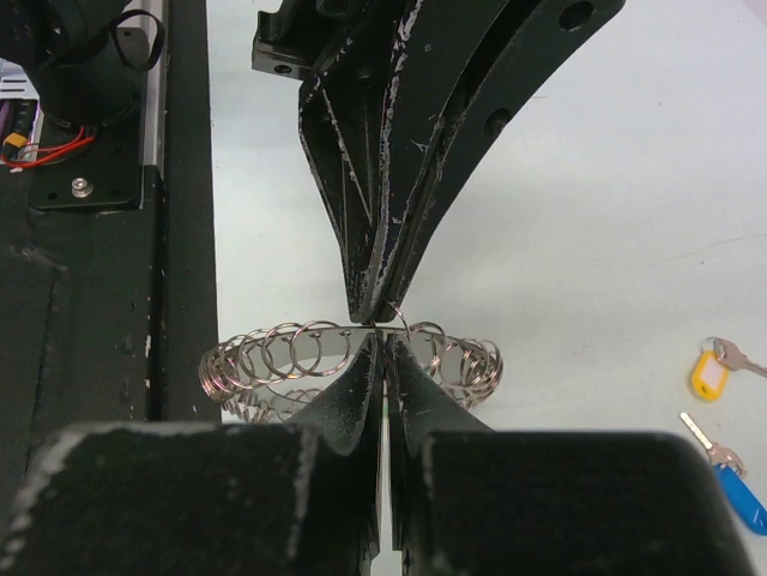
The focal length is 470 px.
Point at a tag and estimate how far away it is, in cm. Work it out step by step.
Position in the image: (710, 375)
Opposite edges: (695, 369), (725, 382)
Size in pixels = √((725 − 695)² + (382 − 369)²) = 33 px
Real size ≈ 2.4 cm
Distance from the camera = focal length × real size / size in pixels = 470 × 2.4 / 33 = 34.2 cm
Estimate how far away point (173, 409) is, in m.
0.286
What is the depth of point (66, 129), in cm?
35.3
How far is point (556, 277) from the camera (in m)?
0.369
